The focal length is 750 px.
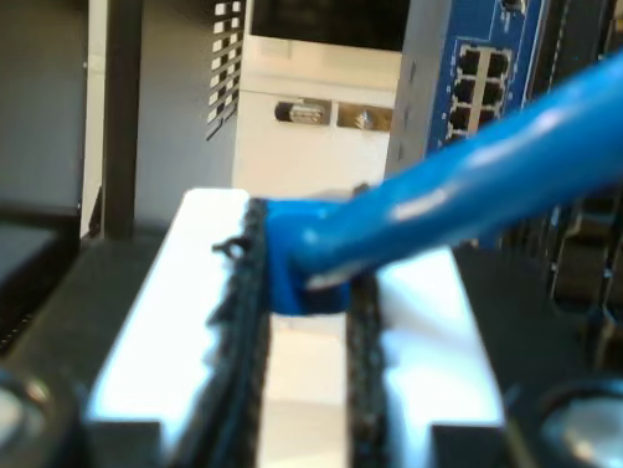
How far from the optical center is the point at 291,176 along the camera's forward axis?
318.6 cm

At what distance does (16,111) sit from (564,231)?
54.1 cm

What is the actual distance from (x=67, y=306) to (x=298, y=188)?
10.260ft

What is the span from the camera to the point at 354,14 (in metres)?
2.933

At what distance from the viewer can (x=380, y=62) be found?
10.044 feet

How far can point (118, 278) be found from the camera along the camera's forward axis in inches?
3.32

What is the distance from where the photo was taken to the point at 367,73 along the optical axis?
3074 mm

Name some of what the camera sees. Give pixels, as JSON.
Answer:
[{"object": "blue cable", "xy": [519, 144]}]

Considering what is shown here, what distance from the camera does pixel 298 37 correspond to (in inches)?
116.32

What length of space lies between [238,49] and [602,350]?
46.8cm

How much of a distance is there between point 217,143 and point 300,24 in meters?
2.377

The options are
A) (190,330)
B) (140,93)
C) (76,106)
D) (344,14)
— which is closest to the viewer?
(190,330)

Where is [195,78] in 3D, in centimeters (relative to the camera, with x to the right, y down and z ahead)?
(-8.2, -11.0, 53.6)

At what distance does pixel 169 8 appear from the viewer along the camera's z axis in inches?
17.05

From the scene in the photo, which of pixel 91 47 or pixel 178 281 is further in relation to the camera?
pixel 91 47

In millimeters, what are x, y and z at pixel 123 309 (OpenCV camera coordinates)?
(-19, 8, 78)

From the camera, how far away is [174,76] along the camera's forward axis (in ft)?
1.526

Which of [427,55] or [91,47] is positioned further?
[91,47]
